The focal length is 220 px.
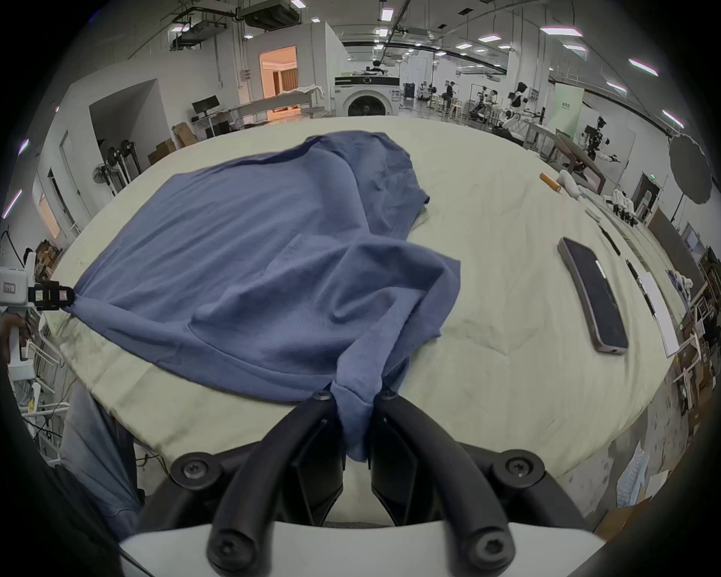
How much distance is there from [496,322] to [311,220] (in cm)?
21.4

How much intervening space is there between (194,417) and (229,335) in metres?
0.080

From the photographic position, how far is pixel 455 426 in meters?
0.112

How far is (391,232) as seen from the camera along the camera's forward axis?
21.6 cm

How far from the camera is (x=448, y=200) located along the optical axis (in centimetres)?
26.1

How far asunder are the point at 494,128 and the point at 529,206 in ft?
16.606

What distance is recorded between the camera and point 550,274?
183mm

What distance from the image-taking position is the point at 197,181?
0.350 m

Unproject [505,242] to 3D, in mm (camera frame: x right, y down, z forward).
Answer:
(172, -55, 213)

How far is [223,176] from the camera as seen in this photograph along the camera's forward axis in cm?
34.2

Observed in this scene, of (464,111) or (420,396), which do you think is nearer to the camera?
(420,396)

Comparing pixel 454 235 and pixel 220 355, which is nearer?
pixel 220 355

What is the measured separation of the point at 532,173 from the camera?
41.0 centimetres

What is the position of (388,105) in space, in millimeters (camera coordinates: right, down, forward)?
(253, -1677, 1506)

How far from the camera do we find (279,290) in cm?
13.1

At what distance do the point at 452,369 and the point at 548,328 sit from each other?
0.361 ft

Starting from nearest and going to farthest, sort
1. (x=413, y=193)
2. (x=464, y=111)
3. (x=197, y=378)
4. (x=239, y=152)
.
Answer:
(x=197, y=378) < (x=413, y=193) < (x=239, y=152) < (x=464, y=111)

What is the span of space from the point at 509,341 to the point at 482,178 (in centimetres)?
31.8

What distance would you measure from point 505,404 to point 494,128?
5.388m

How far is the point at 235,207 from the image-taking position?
26.4cm

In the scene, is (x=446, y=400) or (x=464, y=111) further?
(x=464, y=111)

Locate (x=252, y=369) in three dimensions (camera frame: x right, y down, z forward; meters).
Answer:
(-0.061, 0.046, 0.107)

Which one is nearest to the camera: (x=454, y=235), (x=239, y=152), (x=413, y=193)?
(x=454, y=235)
